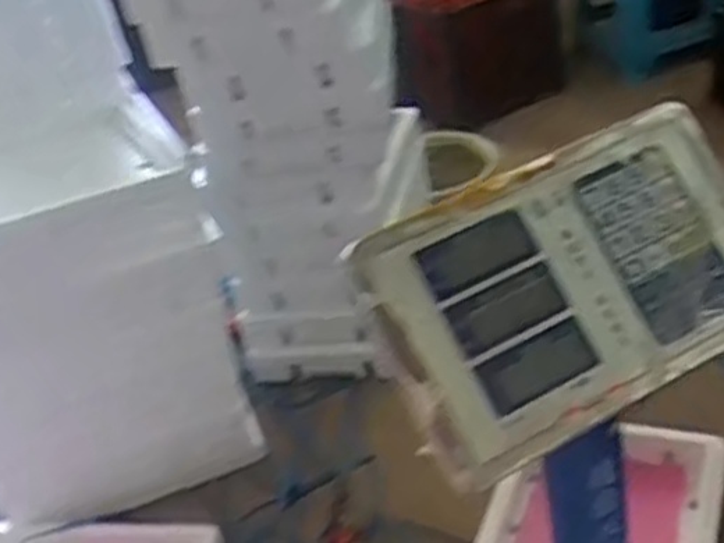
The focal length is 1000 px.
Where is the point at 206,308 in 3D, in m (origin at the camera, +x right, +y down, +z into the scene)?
(-0.204, 0.049, 1.324)

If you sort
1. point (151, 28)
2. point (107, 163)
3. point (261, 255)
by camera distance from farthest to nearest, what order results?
point (261, 255) → point (151, 28) → point (107, 163)

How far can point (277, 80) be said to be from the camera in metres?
1.258

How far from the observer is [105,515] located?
1.356 meters

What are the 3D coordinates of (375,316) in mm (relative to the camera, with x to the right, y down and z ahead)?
(7, 25, 540)

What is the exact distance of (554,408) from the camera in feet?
1.786

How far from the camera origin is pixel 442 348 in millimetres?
532

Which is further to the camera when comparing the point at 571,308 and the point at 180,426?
the point at 180,426

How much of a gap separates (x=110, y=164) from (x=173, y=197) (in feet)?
0.419

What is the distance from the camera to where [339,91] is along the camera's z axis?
4.188 ft

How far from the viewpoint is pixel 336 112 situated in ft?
4.240

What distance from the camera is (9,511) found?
133.1 cm

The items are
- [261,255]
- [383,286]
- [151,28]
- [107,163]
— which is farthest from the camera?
[261,255]

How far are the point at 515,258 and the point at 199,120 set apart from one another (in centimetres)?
83.0

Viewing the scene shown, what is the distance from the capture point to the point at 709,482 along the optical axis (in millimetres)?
1201

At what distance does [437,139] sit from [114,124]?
851mm

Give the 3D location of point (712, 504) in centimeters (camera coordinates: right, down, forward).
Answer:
(42.6, 28.4, 119.6)

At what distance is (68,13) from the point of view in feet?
4.256

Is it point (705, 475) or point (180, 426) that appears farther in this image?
point (180, 426)

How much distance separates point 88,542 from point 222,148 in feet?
1.800

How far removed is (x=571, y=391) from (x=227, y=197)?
891 millimetres

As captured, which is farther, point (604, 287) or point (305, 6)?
point (305, 6)

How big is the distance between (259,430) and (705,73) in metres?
1.172
